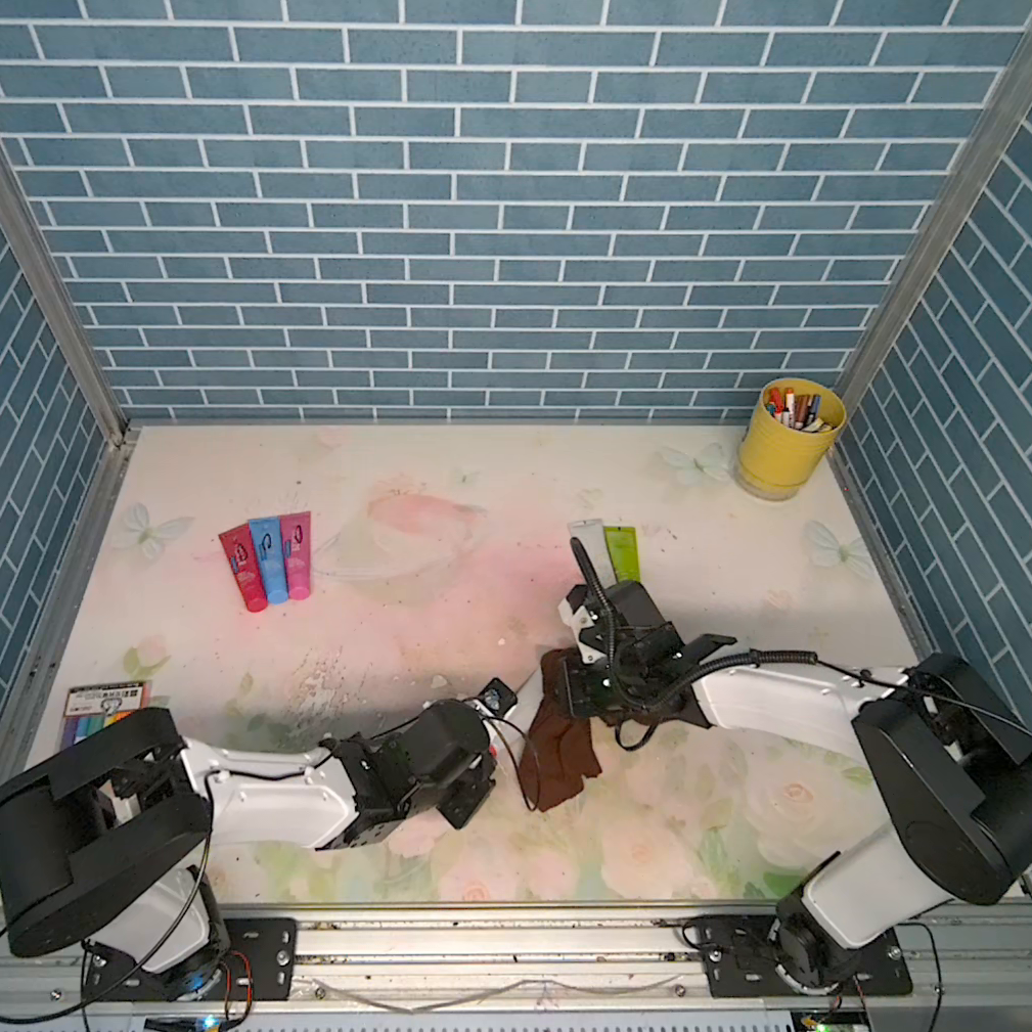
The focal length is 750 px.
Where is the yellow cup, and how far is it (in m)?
(795, 420), 1.095 m
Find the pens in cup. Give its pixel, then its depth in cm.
(801, 410), 109.3 cm
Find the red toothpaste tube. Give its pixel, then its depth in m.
(238, 546), 1.061 m
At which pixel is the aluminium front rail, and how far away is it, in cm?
(410, 968), 75.7 cm
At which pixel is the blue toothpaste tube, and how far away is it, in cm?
(266, 531), 108.0 cm
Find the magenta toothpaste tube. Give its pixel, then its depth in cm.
(296, 529), 108.1 cm
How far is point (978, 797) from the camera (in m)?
0.47
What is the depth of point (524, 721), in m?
0.90
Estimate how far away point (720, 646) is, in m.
0.68
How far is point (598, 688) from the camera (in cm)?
81.0
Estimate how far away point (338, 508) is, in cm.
112.4
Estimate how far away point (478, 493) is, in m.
1.15
